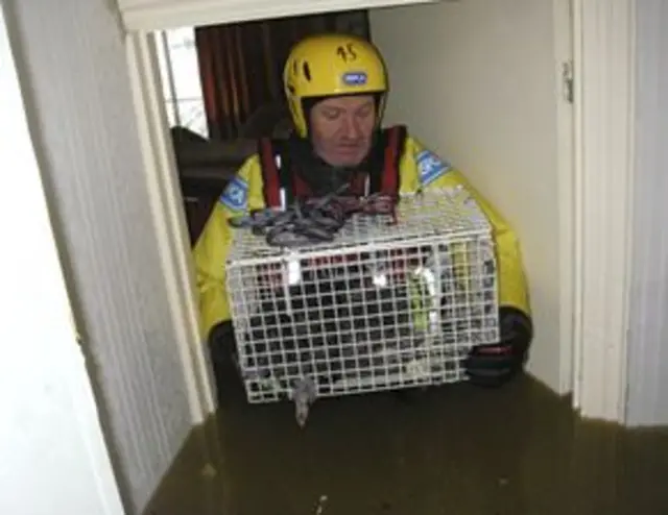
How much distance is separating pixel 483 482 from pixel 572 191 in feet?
2.00

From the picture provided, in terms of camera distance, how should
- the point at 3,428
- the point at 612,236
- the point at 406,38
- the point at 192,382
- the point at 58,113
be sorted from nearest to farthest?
the point at 3,428 → the point at 58,113 → the point at 612,236 → the point at 192,382 → the point at 406,38

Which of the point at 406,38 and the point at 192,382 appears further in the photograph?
the point at 406,38

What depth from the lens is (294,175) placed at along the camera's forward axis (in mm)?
1856

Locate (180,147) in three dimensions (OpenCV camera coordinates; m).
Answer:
(-0.62, -0.44, 2.83)

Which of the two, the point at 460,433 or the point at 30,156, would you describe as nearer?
the point at 30,156

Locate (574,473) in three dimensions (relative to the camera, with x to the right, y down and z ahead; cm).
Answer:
(47, 43, 139)

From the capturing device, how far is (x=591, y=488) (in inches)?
53.0

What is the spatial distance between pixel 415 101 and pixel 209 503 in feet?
4.45

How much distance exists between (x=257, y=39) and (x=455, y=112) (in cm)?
137

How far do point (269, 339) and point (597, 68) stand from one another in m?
0.87

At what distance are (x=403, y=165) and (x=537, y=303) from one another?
0.50m

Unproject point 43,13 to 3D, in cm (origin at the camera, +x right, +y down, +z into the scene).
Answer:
(-47, -40, 115)

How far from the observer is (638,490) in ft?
4.35

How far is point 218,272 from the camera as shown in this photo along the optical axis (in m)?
1.75

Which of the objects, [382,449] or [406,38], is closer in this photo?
[382,449]

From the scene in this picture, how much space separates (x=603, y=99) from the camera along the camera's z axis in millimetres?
1315

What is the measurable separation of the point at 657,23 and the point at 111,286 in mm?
1091

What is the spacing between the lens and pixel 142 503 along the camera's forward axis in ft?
4.58

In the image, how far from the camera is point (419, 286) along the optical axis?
61.9 inches

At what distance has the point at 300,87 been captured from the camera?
70.7 inches

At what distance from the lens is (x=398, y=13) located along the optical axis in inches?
87.0

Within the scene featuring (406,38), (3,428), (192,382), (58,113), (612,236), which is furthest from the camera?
(406,38)
